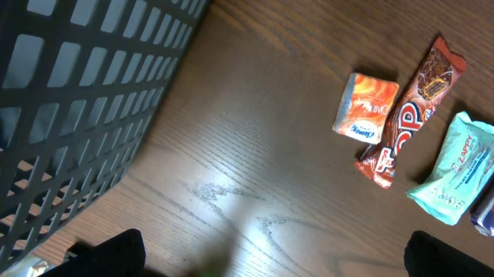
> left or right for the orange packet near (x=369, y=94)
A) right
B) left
A) right
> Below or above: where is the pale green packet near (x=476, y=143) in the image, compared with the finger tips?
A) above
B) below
A) above
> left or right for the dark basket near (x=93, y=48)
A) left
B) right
A) left
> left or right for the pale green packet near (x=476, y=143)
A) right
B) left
A) right
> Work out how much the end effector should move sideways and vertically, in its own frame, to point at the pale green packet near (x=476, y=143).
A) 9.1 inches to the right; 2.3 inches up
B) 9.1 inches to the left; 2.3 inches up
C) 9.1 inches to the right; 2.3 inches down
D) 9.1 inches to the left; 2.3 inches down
C) 9.1 inches to the right; 2.3 inches down
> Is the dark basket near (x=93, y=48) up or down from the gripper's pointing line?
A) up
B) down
A) up
